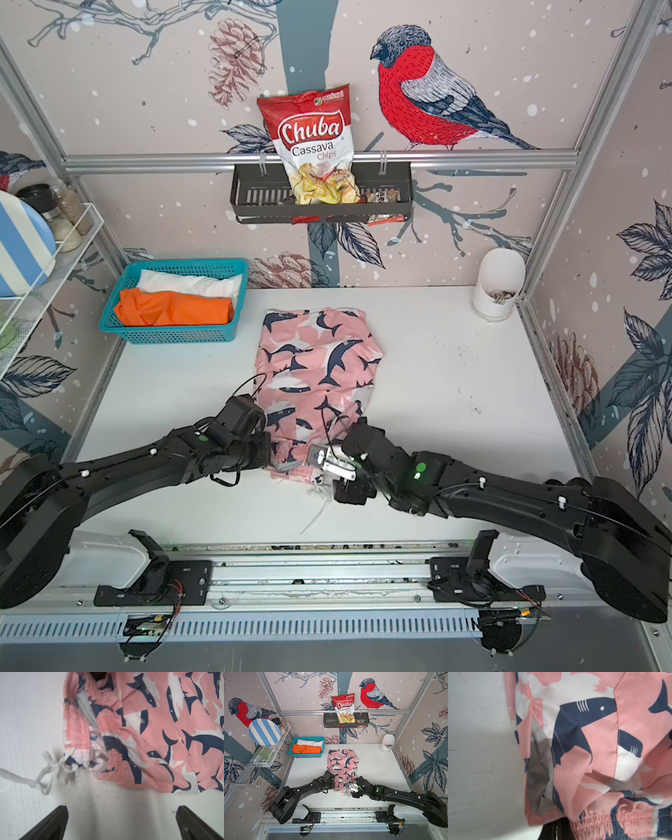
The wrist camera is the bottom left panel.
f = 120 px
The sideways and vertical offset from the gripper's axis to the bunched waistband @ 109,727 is 1.7 centimeters to the left and 3.9 centimeters up.
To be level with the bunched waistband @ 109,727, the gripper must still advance 8.7 centimeters.
